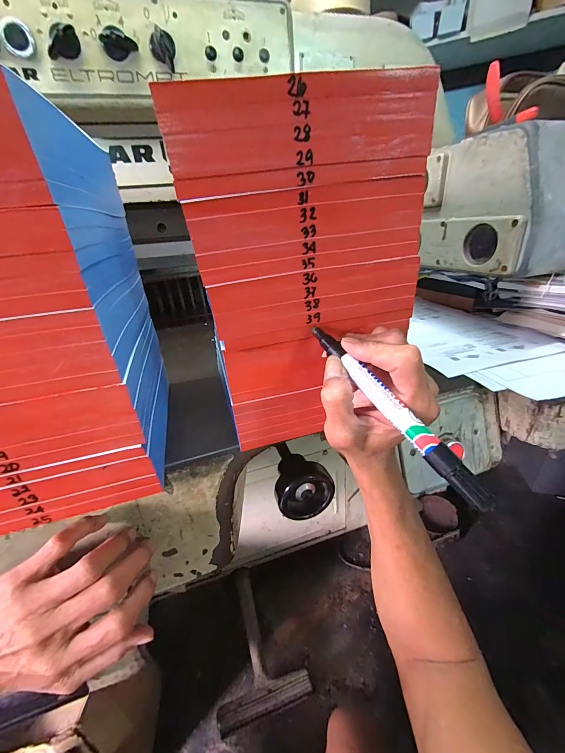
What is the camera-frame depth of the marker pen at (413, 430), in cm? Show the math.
Edges: (312, 327), (493, 508)
Physical size across the view ~ 17.3 cm
Apparent size = sqrt((493 - 312)**2 + (508 - 327)**2) = 256 px
Focal length ~ 310 px
Depth = focal length * physical size / apparent size = 310 * 17.3 / 256 = 20.9 cm
